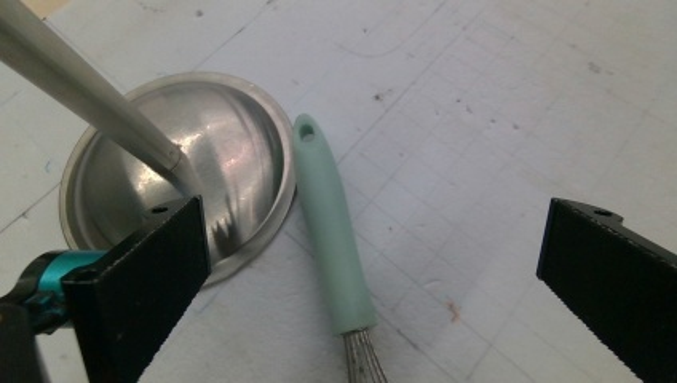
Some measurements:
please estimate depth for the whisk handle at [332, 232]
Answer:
Approx. 17.9 cm
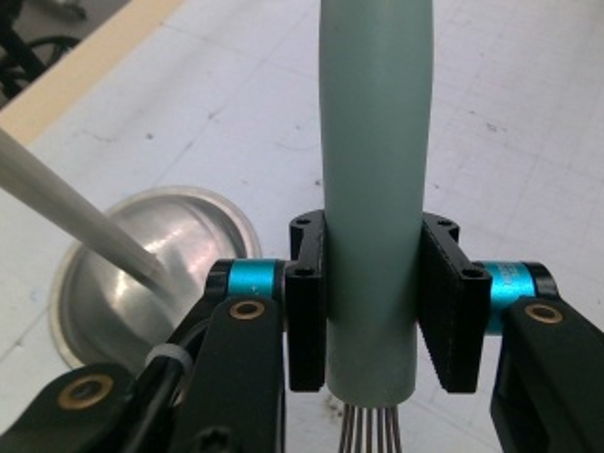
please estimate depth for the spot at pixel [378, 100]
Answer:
Approx. 8.0 cm
